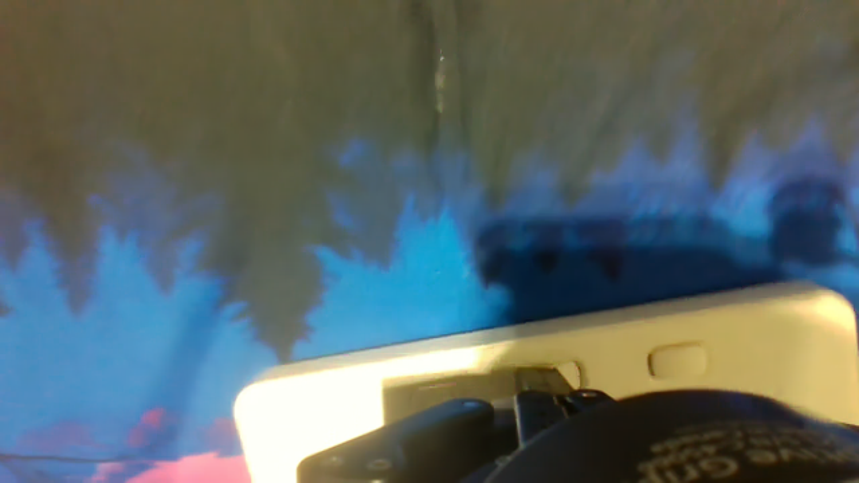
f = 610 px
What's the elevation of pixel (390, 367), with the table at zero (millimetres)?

It's 27 mm up.

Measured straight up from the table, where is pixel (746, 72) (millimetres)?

It's 0 mm up.

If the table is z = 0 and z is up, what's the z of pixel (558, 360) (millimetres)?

It's 28 mm up.

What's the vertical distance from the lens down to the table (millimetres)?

It's 235 mm up.

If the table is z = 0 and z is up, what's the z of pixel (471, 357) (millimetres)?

It's 28 mm up.

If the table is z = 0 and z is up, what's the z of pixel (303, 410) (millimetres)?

It's 27 mm up.

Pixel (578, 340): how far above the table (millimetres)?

It's 28 mm up.

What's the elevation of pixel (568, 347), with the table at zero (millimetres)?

It's 28 mm up.

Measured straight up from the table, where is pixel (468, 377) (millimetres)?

It's 28 mm up.

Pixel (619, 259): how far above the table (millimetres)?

It's 0 mm up.

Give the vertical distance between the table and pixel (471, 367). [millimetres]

Its height is 28 mm.

